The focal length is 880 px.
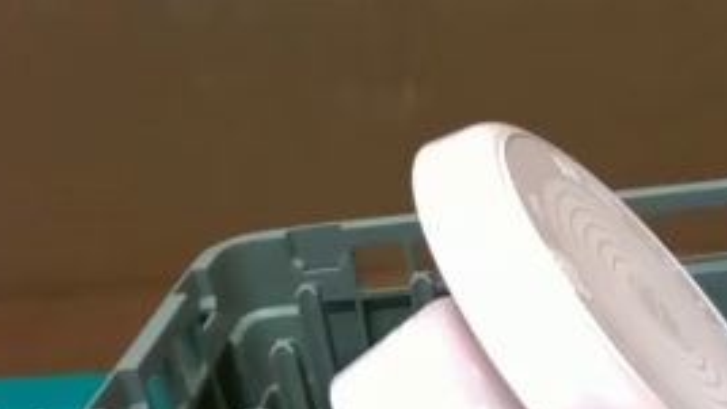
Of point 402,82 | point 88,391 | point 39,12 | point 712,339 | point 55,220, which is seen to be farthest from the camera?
point 55,220

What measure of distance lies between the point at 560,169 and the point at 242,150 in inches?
14.50

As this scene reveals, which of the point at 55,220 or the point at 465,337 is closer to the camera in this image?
the point at 465,337

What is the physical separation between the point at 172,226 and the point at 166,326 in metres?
0.303

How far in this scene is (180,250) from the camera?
2.247ft

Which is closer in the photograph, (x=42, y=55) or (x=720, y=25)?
(x=720, y=25)

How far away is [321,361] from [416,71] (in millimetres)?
247

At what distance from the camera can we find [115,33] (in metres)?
0.638

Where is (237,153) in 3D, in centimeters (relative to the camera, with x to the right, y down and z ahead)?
(-8.6, -3.5, 64.6)

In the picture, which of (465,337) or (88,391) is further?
(88,391)

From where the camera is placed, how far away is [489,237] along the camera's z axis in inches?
9.02

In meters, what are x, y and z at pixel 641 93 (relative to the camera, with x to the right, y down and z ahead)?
(0.180, -0.072, 0.560)

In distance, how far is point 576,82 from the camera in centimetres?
56.8

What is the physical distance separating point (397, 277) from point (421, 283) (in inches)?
0.69

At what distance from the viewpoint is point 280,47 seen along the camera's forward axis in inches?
24.06

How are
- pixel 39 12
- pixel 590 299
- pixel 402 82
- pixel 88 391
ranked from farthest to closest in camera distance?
pixel 39 12
pixel 402 82
pixel 88 391
pixel 590 299

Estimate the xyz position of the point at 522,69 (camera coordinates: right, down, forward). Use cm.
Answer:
(10.4, -8.7, 57.4)

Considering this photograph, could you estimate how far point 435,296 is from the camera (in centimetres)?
45.9

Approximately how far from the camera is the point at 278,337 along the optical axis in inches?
18.57

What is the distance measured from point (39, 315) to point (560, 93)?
426mm

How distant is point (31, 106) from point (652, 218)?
17.81 inches

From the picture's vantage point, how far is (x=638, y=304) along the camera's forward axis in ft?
0.875

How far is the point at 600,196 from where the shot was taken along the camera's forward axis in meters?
0.321
